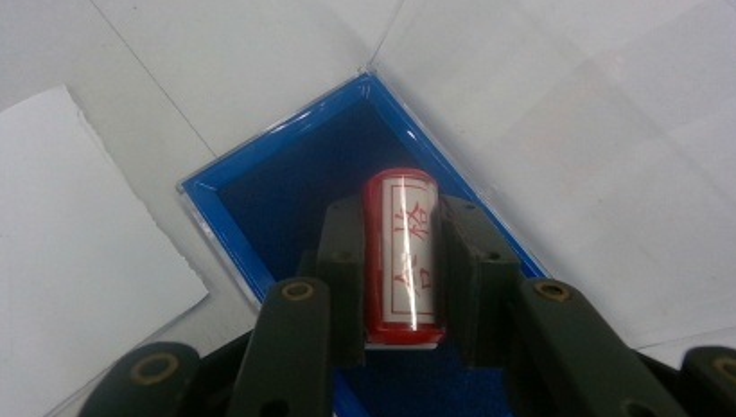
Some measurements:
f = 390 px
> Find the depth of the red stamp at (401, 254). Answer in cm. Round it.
Somewhere near 9 centimetres.
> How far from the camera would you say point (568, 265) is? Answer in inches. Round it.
6 inches or so.
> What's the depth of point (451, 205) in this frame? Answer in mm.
The camera is 98 millimetres from point (451, 205).
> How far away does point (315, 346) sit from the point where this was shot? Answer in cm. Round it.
The depth is 6 centimetres.
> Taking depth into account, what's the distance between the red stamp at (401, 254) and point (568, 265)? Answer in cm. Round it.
9 centimetres
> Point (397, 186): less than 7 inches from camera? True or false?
True.
